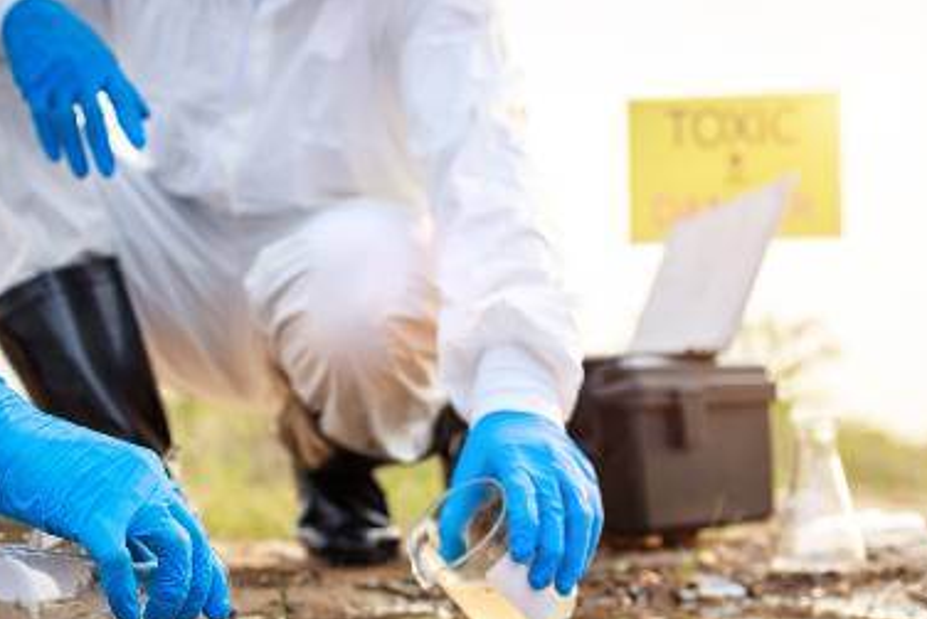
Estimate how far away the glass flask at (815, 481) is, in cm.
241.0
